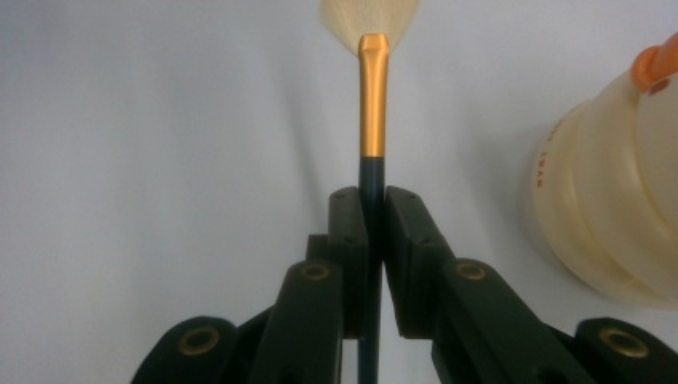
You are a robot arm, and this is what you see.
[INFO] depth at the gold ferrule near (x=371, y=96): 8.8 cm
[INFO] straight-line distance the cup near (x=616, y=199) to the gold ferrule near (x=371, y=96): 10.5 cm
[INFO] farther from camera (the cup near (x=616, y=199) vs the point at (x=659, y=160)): the cup near (x=616, y=199)
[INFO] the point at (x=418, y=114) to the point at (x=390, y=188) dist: 11.6 cm
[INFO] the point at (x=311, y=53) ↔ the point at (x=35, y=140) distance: 16.3 cm
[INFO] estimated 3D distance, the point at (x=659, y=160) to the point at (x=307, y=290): 11.7 cm
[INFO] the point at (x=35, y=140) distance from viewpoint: 19.4 cm
